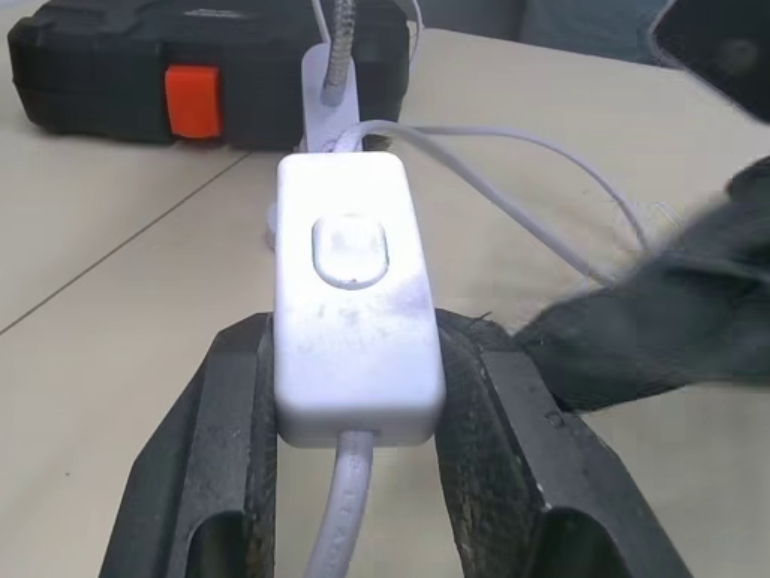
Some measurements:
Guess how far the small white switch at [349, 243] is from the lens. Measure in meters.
approximately 0.093 m

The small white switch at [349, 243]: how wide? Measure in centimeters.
approximately 1.1 cm

